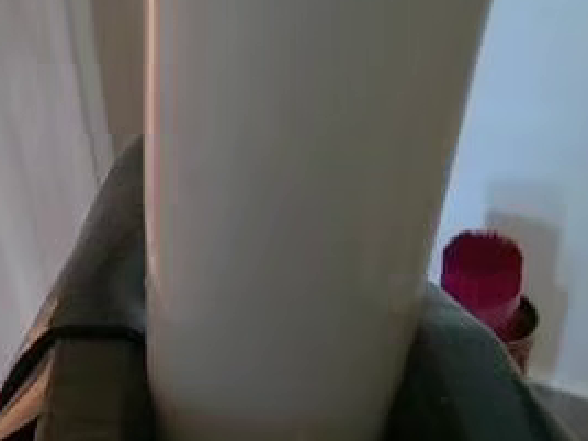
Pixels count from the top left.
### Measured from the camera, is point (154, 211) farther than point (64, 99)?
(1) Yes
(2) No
2

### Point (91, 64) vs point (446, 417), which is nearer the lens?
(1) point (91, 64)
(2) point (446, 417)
2

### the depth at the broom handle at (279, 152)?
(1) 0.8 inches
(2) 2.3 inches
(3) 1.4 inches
2

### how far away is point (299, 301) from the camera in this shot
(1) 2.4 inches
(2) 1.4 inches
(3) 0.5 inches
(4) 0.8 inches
1

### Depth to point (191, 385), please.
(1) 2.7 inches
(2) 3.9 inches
1

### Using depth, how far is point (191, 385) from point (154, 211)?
0.6 inches.

